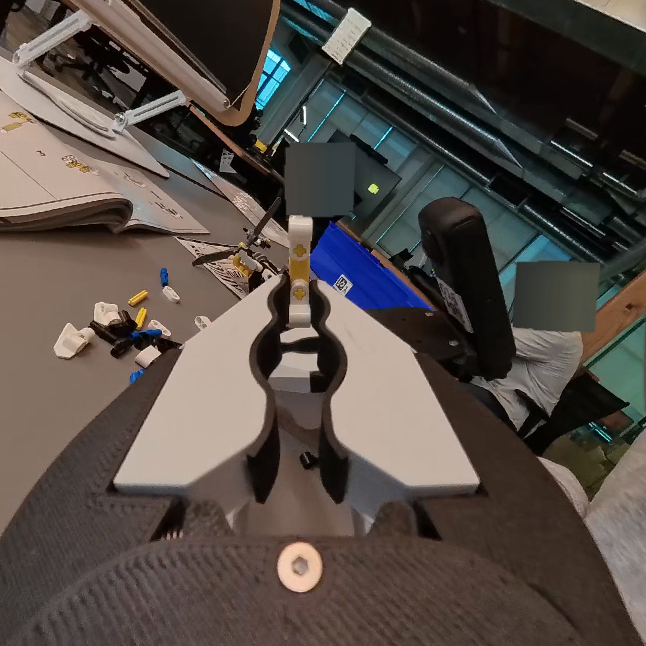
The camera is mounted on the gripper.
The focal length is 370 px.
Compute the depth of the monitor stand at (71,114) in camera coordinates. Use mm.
Maybe 446 millimetres.
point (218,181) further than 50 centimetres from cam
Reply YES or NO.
YES
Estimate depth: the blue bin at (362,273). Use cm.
About 70.0 centimetres from the camera.
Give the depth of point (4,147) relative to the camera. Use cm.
Around 23.3 centimetres.
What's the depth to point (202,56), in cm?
Estimated at 45.3 centimetres.
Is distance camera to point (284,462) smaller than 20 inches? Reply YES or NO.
YES
